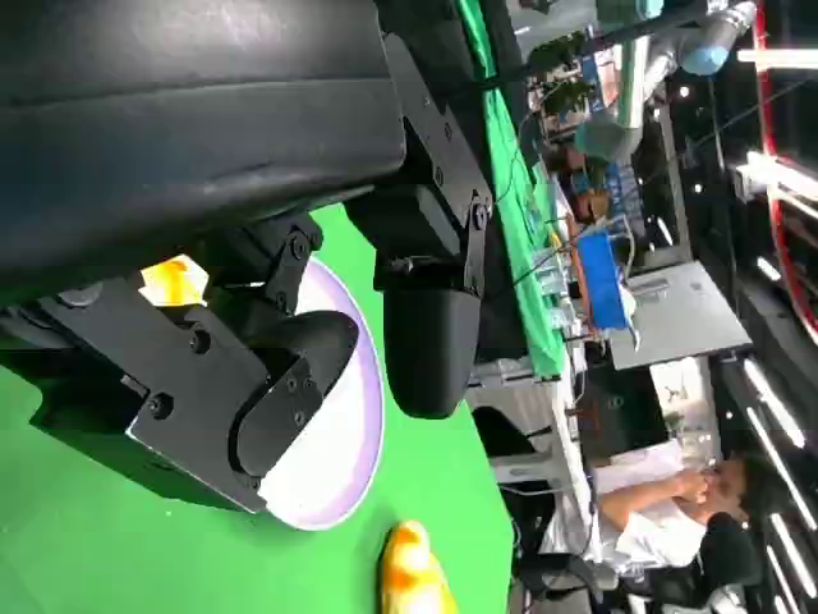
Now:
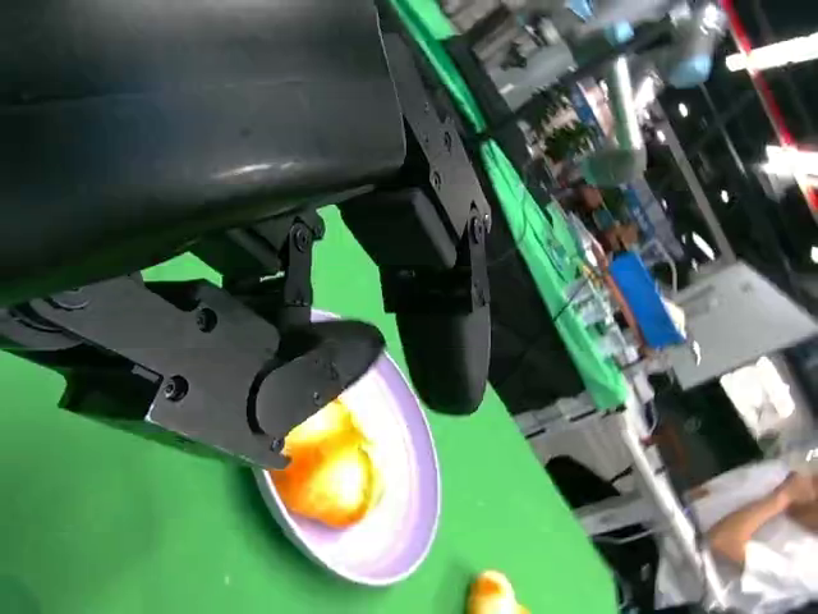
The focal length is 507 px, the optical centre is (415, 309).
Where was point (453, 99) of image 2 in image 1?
[468, 37]
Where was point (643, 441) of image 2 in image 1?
[567, 411]
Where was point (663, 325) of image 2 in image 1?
[613, 308]
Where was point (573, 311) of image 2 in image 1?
[534, 278]
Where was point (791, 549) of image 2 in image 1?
[667, 523]
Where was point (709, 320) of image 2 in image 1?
[656, 310]
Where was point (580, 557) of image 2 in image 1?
[492, 510]
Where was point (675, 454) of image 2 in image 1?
[593, 427]
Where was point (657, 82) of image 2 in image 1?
[670, 63]
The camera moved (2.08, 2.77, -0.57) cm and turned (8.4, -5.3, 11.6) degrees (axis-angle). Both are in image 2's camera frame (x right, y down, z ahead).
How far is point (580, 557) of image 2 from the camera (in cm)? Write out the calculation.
Match in image 1: (492, 510)
Lens distortion: small
Without the rotation = (492, 510) rotated by (-8.4, 5.3, -11.6) degrees = (599, 580)
Parallax in y = 580 - 557 = 23 px
Pixels from centre = 580 - 309 = 271 px
Depth = (focal length * move down - pixels from centre * move ahead) / parallax = (507 * 2.77 - 271 * (-0.57)) / 23 = (1404.39 - (-154.47)) / 23 = 1558.86 / 23 = 67.8 cm
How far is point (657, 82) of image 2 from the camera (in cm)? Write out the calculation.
Match in image 1: (670, 63)
Lens distortion: small
Without the rotation = (670, 63) rotated by (-8.4, 5.3, -11.6) degrees = (665, 91)
Parallax in y = 91 - 82 = 9 px, too small to triangulate
Estimated depth: about 169.5 cm
